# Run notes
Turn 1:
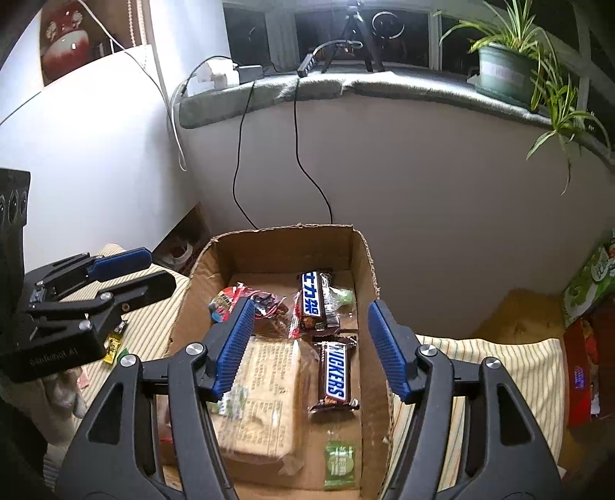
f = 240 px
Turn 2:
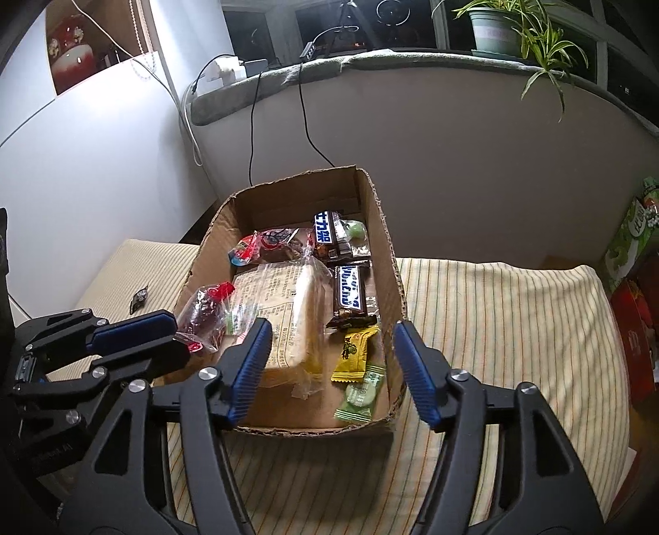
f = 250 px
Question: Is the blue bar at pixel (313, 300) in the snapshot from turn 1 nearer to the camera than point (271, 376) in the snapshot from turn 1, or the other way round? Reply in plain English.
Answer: Between point (271, 376) in the snapshot from turn 1 and the blue bar at pixel (313, 300) in the snapshot from turn 1, the lens is nearest to point (271, 376) in the snapshot from turn 1.

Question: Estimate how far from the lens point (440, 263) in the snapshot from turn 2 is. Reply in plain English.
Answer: Judging by eye, point (440, 263) in the snapshot from turn 2 is 230 millimeters from the camera.

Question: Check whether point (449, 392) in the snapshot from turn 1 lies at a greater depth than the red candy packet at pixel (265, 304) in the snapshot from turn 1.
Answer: no

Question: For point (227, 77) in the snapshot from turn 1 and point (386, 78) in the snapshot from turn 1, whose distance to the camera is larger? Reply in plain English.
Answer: Seen from the camera, of point (227, 77) in the snapshot from turn 1 and point (386, 78) in the snapshot from turn 1 the further one is point (227, 77) in the snapshot from turn 1.

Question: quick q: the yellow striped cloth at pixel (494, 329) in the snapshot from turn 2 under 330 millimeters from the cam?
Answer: yes

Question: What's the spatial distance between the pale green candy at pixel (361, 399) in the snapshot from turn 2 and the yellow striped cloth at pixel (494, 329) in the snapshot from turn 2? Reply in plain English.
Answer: The pale green candy at pixel (361, 399) in the snapshot from turn 2 and the yellow striped cloth at pixel (494, 329) in the snapshot from turn 2 sit about 123 millimeters from each other.

